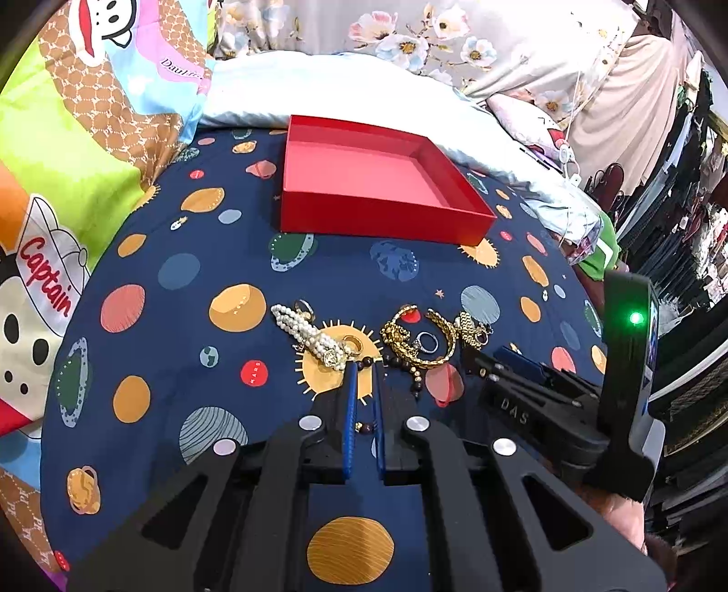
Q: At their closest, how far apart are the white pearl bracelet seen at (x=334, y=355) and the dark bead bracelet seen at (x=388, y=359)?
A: 2.3 cm
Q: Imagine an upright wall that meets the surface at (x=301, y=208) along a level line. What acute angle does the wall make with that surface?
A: 2 degrees
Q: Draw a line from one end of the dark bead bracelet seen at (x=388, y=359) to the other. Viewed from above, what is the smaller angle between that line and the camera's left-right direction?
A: 46 degrees
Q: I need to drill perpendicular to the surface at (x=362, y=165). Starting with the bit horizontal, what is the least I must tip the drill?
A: 89 degrees
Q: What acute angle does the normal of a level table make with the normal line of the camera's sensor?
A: 40 degrees
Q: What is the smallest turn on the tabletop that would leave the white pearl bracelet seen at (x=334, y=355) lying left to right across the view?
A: 22 degrees
